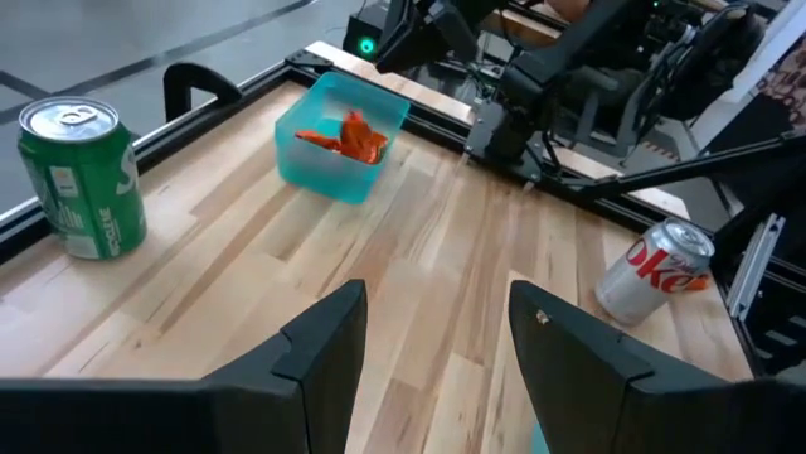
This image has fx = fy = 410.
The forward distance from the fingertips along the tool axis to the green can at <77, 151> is eighteen centimetres.
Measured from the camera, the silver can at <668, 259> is forty-one centimetres away.
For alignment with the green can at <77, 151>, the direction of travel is left.
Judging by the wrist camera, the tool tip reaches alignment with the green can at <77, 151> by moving up.
